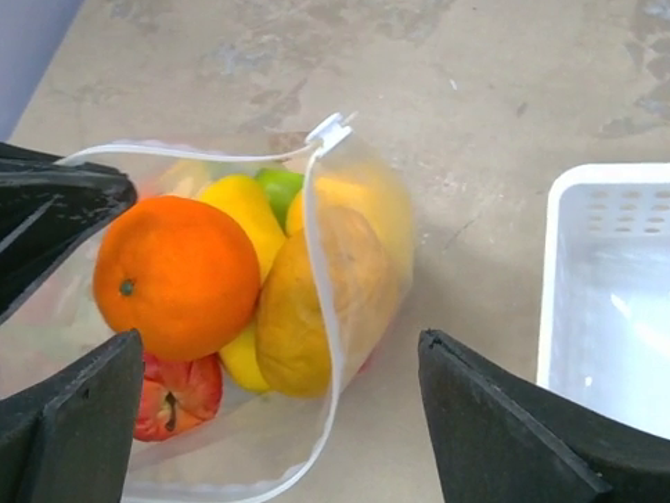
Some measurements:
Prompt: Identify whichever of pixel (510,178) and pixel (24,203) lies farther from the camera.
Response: Pixel (510,178).

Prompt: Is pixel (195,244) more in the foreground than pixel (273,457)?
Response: Yes.

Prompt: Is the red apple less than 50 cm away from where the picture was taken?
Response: Yes.

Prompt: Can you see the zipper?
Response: Yes.

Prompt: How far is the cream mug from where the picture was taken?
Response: The camera can't see the cream mug from here.

